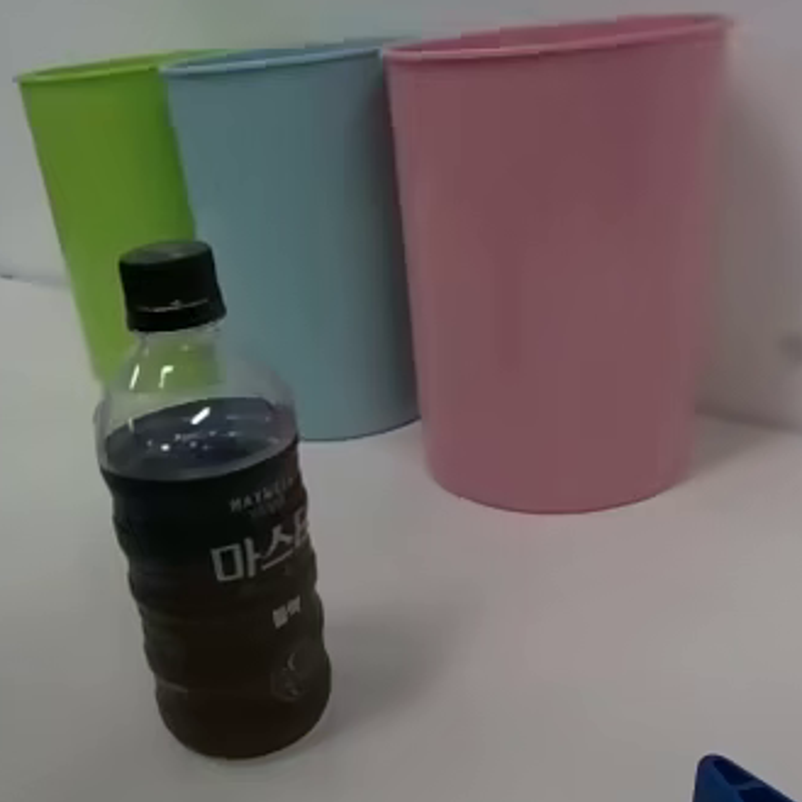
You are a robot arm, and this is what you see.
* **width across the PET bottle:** 6.5cm.
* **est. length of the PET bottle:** 18.3cm.
